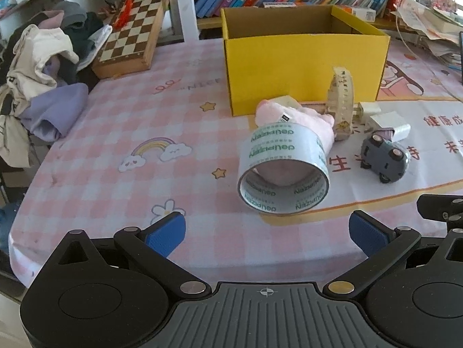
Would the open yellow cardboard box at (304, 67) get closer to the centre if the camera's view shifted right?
yes

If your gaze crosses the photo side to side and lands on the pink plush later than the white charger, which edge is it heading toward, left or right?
left

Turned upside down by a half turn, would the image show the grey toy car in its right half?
no

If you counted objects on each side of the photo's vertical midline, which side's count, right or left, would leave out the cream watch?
left

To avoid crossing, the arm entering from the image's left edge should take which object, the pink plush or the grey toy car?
the pink plush

